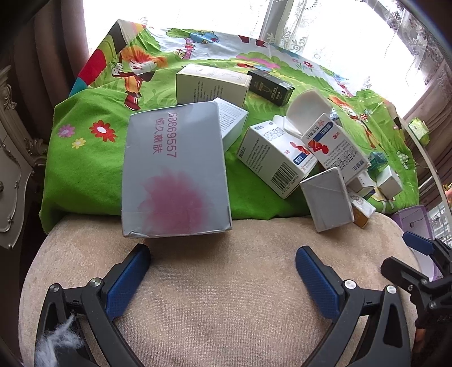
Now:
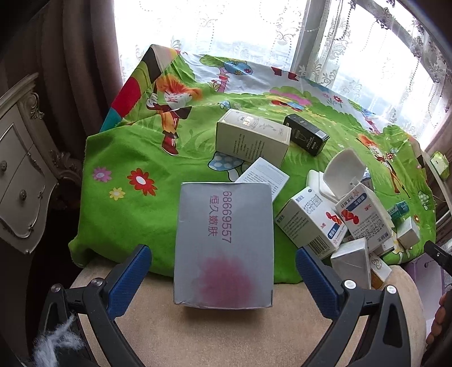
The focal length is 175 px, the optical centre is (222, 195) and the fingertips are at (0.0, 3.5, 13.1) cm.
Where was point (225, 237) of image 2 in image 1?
[169, 152]
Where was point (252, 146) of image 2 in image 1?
[212, 93]
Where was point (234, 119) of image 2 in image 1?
[193, 70]
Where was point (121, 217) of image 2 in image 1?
[80, 162]
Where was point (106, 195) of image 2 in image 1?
[69, 147]
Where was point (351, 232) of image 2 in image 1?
[321, 163]
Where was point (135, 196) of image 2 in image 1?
[95, 142]
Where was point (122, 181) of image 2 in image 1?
[84, 132]
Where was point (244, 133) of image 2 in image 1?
[202, 81]
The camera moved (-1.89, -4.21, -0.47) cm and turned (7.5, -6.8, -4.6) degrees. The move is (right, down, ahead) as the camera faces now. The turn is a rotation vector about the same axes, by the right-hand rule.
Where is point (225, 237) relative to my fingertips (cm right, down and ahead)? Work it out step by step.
In image 1: (169, 152)
Lens distortion: small
Without the rotation = (169, 152) rotated by (-7.5, 6.8, 4.6) degrees = (194, 173)
Disparity in y = 173 - 237 = -64 px
Pixels from centre = 173 - 195 = -22 px
Depth = (focal length × move down - pixels from centre × move ahead) / disparity = (175 × (-4.21) - (-22) × (-0.47)) / (-64) = (-736.75 - 10.34) / (-64) = -747.09 / (-64) = 11.7 cm
Right of the camera = (x - centre x) × depth / focal length = (225 - 222) × 11.7 / 175 = 0.2 cm
Down from the camera = (y - centre y) × depth / focal length = (237 - 195) × 11.7 / 175 = 2.8 cm
Offset = (right, down, depth) - fingertips = (0.2, 2.8, 11.7) - (0.0, 3.5, 13.1) = (0.2, -0.7, -1.4) cm
Between the fingers? yes
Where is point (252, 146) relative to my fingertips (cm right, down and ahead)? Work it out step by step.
In image 1: (212, 93)
Lens distortion: too large to triangulate
Depth ≈ 22.1 cm
Right of the camera ≈ 3.9 cm
Down from the camera ≈ -6.3 cm
Offset = (right, down, depth) - fingertips = (3.9, -6.3, 22.1) - (0.0, 3.5, 13.1) = (3.9, -9.8, 9.0) cm
Between the fingers? no
